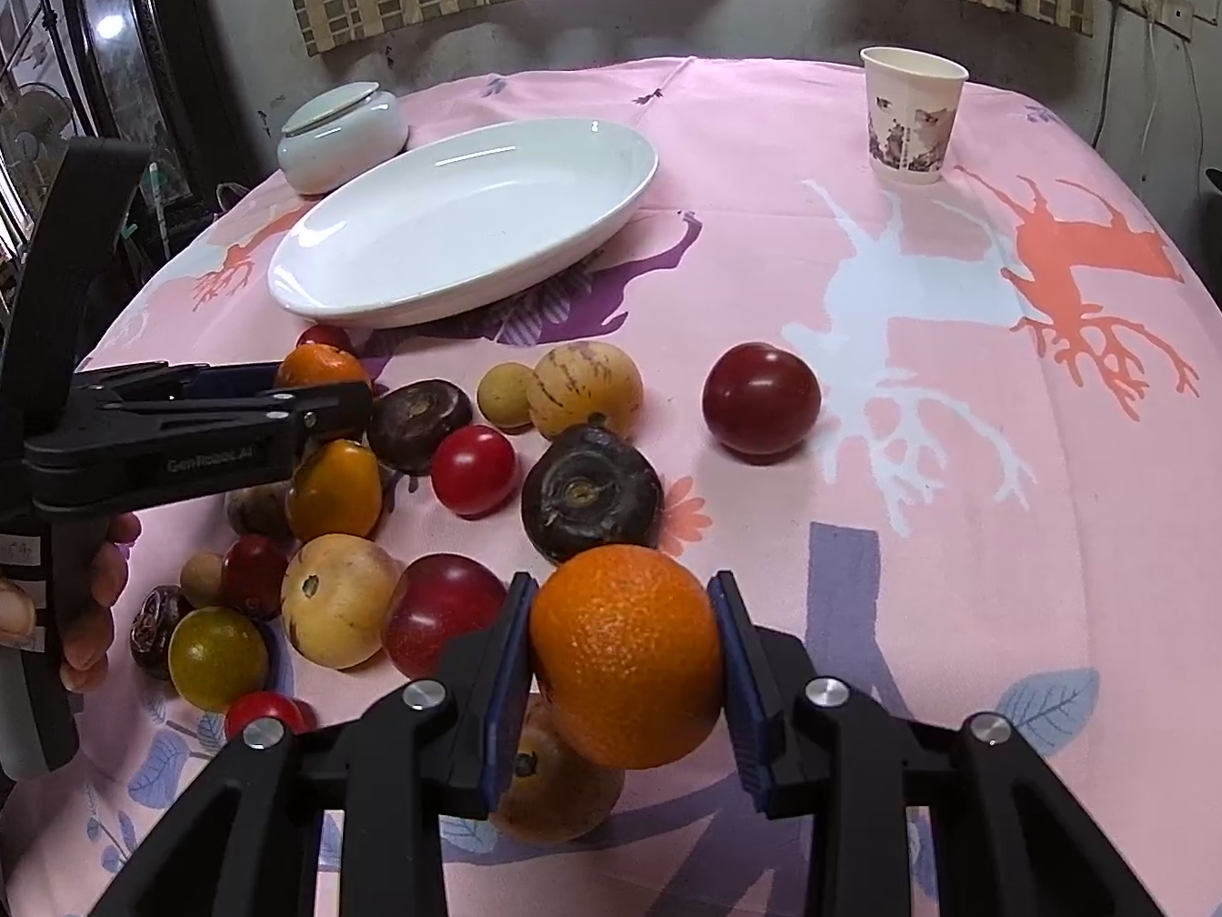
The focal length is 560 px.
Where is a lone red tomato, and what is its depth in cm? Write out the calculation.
Location: (760, 399)
Edge pixels: (709, 371), (810, 433)
Size in pixels = sqrt((810 - 709)**2 + (433 - 371)**2) = 119 px
Actual size ~ 4.0 cm
Depth = focal length * actual size / size in pixels = 560 * 4.0 / 119 = 18.8 cm
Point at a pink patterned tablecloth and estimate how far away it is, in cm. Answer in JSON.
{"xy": [1045, 490], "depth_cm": 16.1}
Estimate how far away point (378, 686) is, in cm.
16.0
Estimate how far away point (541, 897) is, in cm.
11.4
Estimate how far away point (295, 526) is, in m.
0.18
